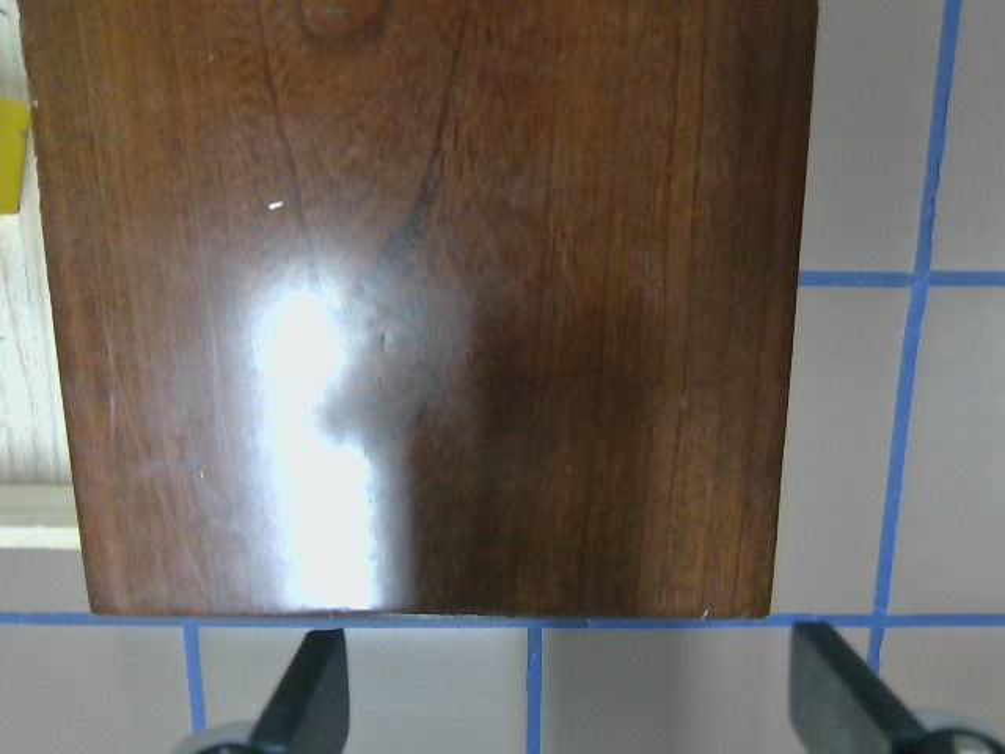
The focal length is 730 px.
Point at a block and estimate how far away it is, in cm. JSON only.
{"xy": [11, 151], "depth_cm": 32.0}
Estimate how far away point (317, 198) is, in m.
0.245
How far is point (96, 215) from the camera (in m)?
0.245
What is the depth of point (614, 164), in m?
0.243
